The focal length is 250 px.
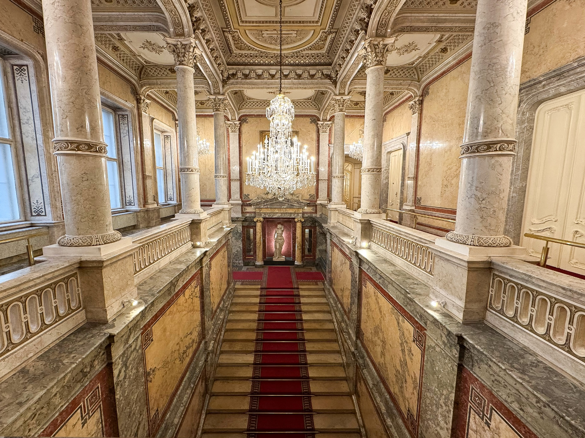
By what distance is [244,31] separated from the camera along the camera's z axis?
18.6 feet

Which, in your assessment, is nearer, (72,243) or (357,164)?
(72,243)

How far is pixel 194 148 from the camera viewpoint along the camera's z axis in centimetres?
461

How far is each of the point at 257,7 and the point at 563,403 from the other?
6539 millimetres

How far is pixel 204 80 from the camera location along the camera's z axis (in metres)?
7.04

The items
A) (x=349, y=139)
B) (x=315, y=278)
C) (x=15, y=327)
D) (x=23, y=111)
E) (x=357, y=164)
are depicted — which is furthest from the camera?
(x=357, y=164)

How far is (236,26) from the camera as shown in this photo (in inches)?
216

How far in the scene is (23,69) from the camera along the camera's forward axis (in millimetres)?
3961

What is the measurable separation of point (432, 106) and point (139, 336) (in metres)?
8.77

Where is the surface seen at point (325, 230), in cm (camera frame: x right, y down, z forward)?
(108, 38, 846)

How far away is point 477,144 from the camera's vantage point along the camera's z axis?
2177 mm

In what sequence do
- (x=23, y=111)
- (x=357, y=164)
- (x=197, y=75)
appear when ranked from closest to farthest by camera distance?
(x=23, y=111) → (x=197, y=75) → (x=357, y=164)

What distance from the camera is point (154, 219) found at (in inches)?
318

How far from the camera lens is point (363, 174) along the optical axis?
4.83 meters

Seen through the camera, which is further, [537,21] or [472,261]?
[537,21]

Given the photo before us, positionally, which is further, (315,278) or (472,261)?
(315,278)

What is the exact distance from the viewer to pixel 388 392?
3.46m

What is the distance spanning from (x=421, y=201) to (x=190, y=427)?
8094 mm

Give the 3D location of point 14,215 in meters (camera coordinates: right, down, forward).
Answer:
(-4.79, -0.07, 4.06)

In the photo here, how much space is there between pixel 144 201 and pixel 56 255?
6.36 m

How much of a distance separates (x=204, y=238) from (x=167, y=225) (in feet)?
4.30

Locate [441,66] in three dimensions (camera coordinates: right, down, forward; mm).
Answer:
(3936, -4060, 6860)

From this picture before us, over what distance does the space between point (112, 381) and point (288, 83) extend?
7.58m
